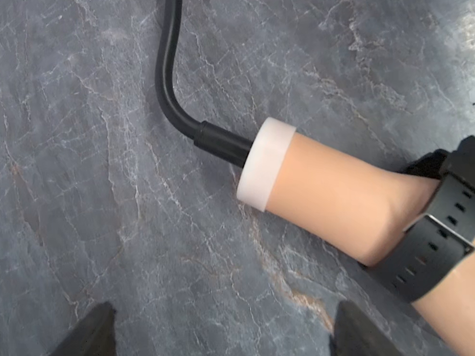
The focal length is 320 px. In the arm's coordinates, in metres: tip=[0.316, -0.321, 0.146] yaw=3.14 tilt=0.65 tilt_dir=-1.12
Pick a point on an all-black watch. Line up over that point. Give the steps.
All-black watch: pixel (434, 246)
Where the gripper would land: (282, 232)
Error right in the picture ≈ 0.073 m
Error up in the picture ≈ 0.009 m, after correcting for the viewing angle (in raw pixels, the point is below the landing spot)
Picture right, in the arm's axes = (cos(yaw), sin(yaw)) = (cos(3.14), sin(3.14)) = (-1.000, 0.002)
Picture up, in the arm's axes = (-sin(yaw), cos(yaw)) = (-0.002, -1.000)
Move = error right * picture right + error up * picture up = 0.073 * (-1.000, 0.002) + 0.009 * (-0.002, -1.000) = (-0.073, -0.009) m
Target = tip + move = (0.316, -0.321) + (-0.073, -0.009) = (0.243, -0.330) m
Length of the move = sqrt((-0.073)^2 + (-0.009)^2) = 0.074 m
Lined up to begin with (within 0.02 m)? 0.074 >= 0.02, so no
